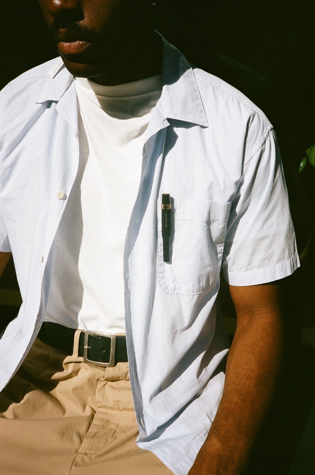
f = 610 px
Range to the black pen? 919 millimetres
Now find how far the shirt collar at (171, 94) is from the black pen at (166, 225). 207 millimetres
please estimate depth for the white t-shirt 950 millimetres
